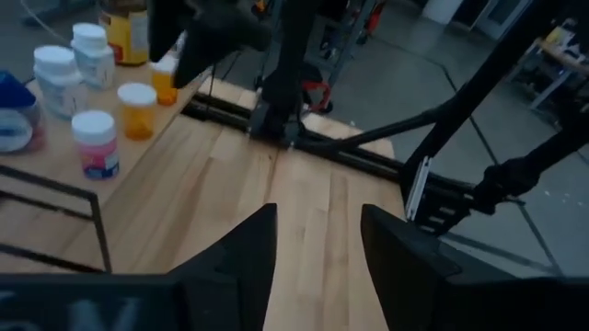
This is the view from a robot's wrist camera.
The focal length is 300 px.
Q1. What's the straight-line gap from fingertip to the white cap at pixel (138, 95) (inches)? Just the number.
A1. 14

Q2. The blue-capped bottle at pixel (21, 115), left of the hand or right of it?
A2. left

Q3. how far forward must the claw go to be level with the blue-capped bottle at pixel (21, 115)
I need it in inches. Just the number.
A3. 8

